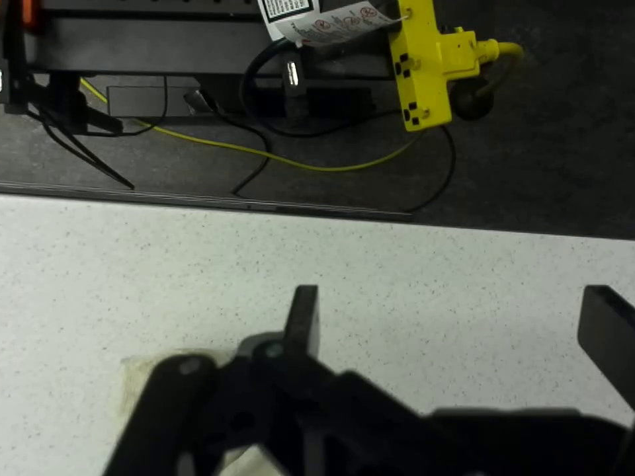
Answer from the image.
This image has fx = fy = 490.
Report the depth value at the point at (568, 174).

Measured from the camera, the point at (568, 174) is 130 cm away.

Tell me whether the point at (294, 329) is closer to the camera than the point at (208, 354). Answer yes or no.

yes

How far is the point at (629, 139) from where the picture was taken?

The camera sees the point at (629, 139) at a depth of 129 cm.

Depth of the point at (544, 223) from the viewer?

The point at (544, 223) has a depth from the camera of 131 cm.

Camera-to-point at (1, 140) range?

In camera coordinates, the point at (1, 140) has a depth of 131 cm.

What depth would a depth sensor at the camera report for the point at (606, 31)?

Relative to the camera, the point at (606, 31) sits at a depth of 127 cm.

